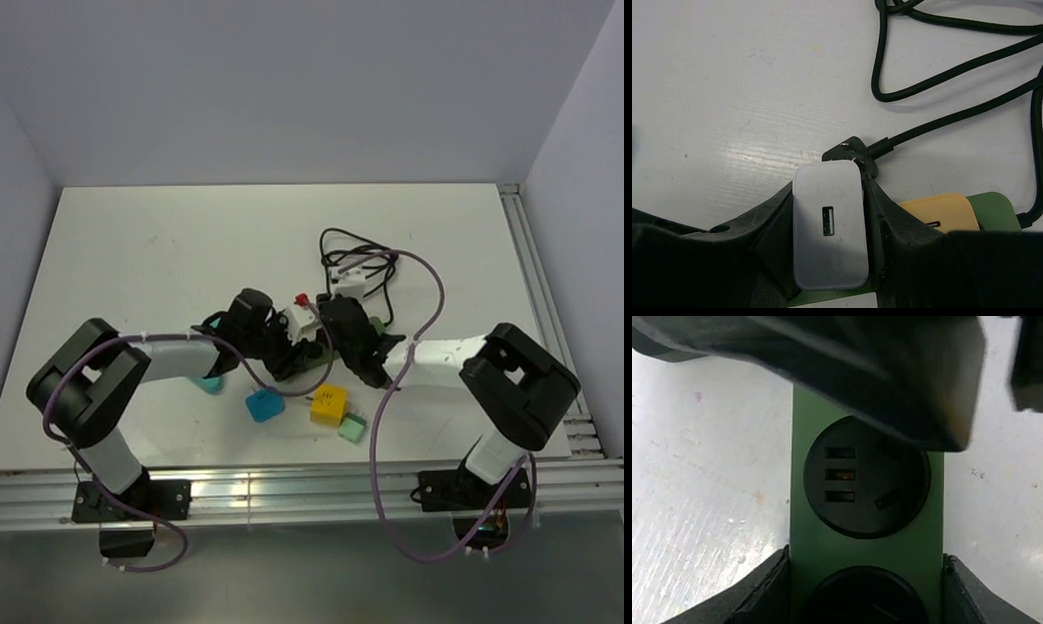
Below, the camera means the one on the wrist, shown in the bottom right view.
please estimate depth for the spot at pixel <650, 613> The spot at pixel <650, 613> is at a depth of 16.1 cm.
Where along the depth axis is the spot at pixel <914, 394>, counting from the camera? The image puts the spot at pixel <914, 394> at a depth of 6.3 cm.
Distance of the spot at pixel <682, 413> from the lens? In camera coordinates, the spot at pixel <682, 413> has a depth of 16.9 cm.
What's the straight distance from the spot at pixel <753, 557> over to the spot at pixel <650, 613>? The direct distance between the spot at pixel <753, 557> and the spot at pixel <650, 613> works out to 4.0 cm.
Seen from the camera, which is farther off, the spot at pixel <801, 454> or the spot at pixel <1027, 573>? Of the spot at pixel <801, 454> and the spot at pixel <1027, 573>, the one with the larger depth is the spot at pixel <1027, 573>.
